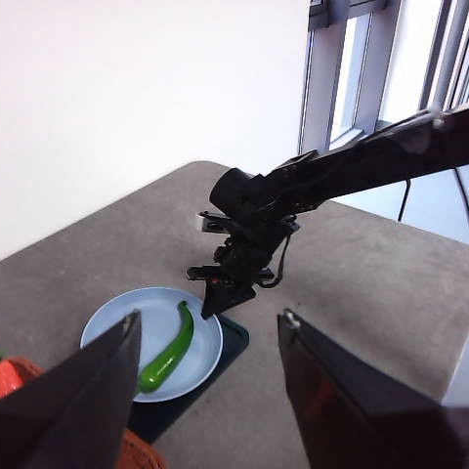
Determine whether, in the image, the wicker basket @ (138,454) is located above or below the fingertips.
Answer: Below
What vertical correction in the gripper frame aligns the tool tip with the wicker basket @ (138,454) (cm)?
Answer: down 32.9
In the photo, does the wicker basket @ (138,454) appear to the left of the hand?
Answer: Yes
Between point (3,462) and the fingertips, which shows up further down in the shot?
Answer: Point (3,462)
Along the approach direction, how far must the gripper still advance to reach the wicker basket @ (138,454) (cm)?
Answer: 26.2
